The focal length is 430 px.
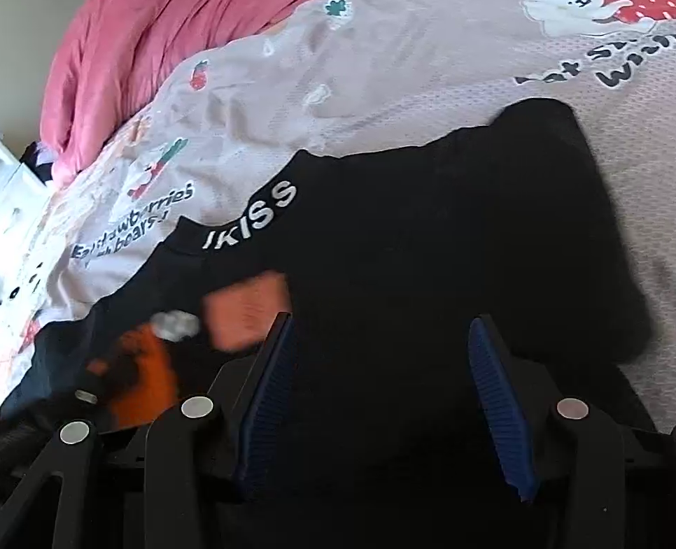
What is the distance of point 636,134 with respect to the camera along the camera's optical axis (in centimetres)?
18.6

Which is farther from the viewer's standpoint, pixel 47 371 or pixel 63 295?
pixel 63 295

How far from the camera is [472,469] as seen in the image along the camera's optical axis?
0.471 feet

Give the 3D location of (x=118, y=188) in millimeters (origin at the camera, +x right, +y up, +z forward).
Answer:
(-333, 118, 577)

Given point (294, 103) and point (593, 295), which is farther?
point (294, 103)

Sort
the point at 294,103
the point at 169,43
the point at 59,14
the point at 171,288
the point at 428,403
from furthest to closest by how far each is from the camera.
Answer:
1. the point at 59,14
2. the point at 169,43
3. the point at 294,103
4. the point at 171,288
5. the point at 428,403

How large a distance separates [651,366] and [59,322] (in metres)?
0.469

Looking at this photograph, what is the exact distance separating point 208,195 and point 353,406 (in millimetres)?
288

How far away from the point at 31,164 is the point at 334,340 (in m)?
1.915

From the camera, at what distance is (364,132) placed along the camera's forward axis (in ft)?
1.039

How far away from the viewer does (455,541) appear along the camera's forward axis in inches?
5.13

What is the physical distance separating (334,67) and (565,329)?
0.386 meters

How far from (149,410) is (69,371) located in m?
0.200

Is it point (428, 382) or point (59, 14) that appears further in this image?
point (59, 14)

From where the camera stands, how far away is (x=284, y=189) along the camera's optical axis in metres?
0.317

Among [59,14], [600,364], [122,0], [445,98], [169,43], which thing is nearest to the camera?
[600,364]

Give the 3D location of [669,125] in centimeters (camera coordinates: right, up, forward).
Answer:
(18.2, 7.7, 17.4)

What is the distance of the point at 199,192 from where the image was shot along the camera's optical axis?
417 millimetres

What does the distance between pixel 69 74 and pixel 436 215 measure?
3.168 feet

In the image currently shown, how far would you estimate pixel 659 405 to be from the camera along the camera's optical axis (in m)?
0.118

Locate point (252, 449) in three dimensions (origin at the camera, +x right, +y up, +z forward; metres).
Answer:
(-0.017, -0.034, 0.078)

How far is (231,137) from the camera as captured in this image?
43.9 cm

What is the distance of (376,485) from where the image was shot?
0.524ft
